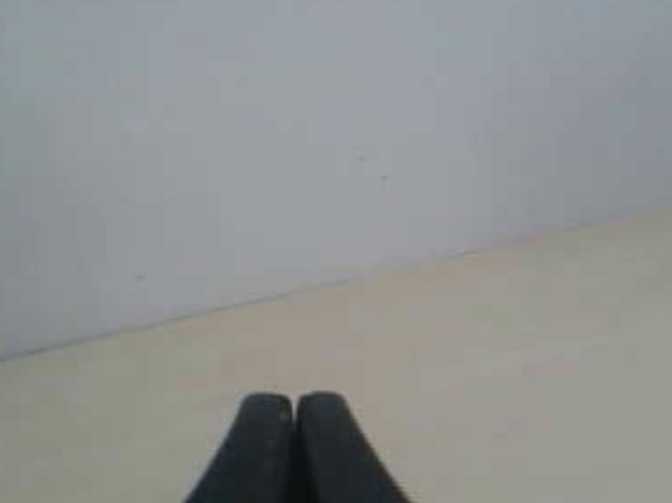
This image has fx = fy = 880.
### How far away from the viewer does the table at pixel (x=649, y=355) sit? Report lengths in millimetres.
Roughly 553mm from the viewpoint.

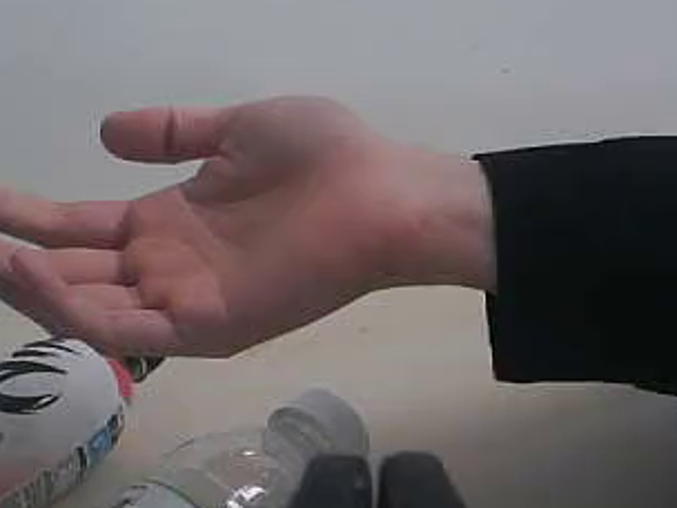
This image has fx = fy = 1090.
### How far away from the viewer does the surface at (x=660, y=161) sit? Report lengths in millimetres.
Roughly 339mm from the viewpoint.

